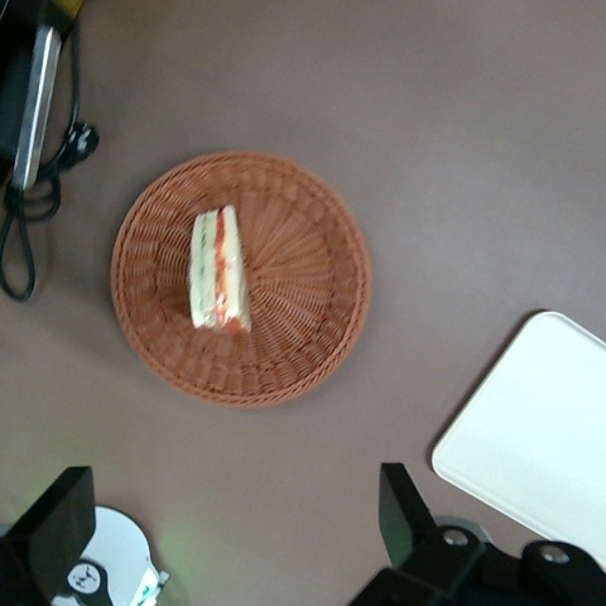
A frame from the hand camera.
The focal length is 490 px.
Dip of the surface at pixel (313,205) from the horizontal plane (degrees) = 55
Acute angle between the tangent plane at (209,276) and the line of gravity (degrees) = 47
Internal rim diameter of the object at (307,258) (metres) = 0.275
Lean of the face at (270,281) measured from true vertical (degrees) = 89
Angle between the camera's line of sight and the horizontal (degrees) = 79
